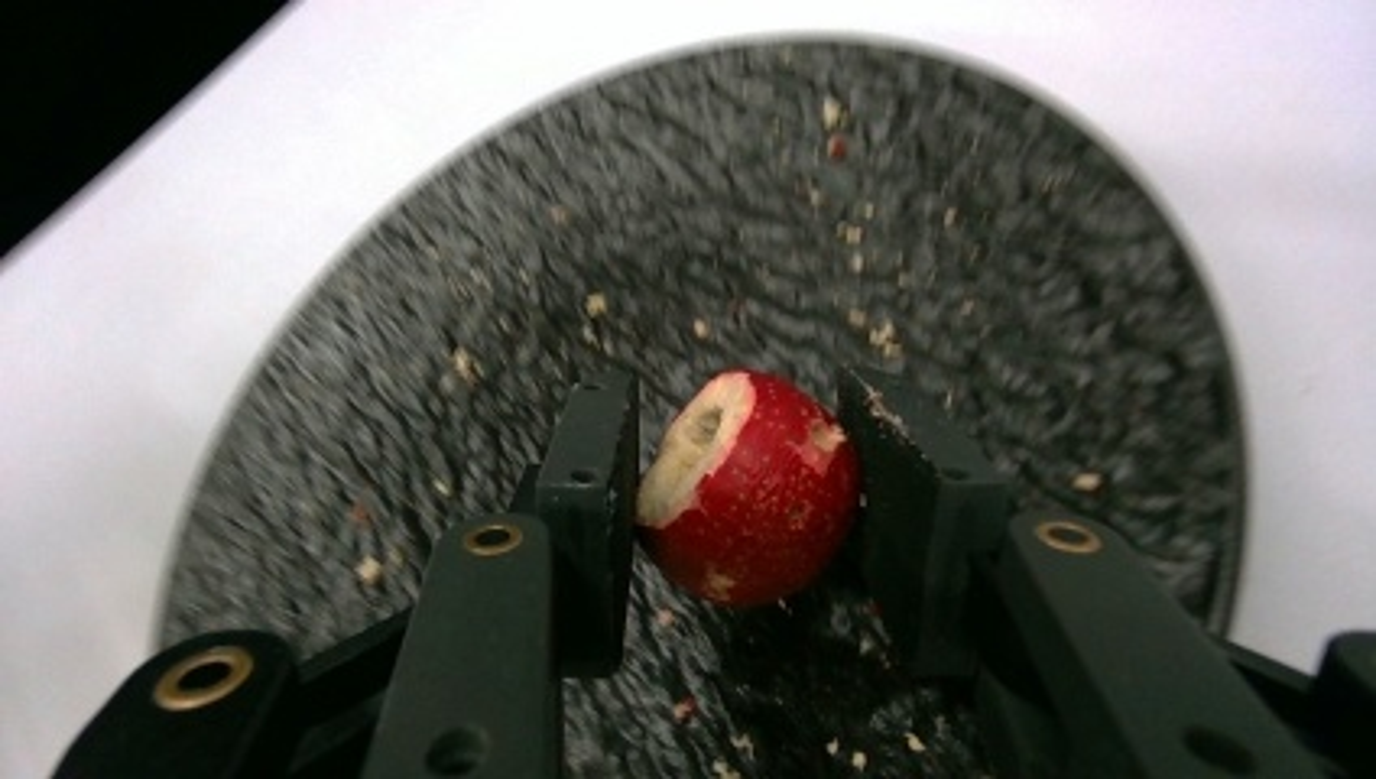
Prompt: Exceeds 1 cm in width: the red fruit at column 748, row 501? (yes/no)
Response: yes

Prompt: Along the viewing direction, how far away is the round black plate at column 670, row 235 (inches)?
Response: 6.6 in from the camera.

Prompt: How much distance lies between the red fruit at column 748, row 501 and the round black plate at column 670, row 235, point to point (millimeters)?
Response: About 97 mm apart.

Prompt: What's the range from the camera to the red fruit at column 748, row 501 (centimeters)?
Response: Close to 8.5 cm.

